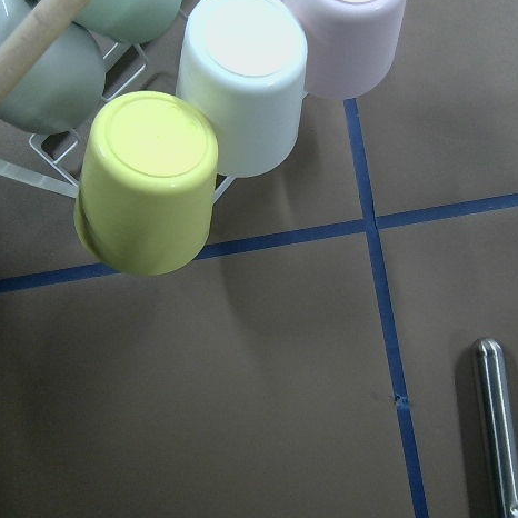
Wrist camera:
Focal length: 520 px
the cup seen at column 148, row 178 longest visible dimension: 10 centimetres
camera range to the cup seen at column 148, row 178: 23 centimetres
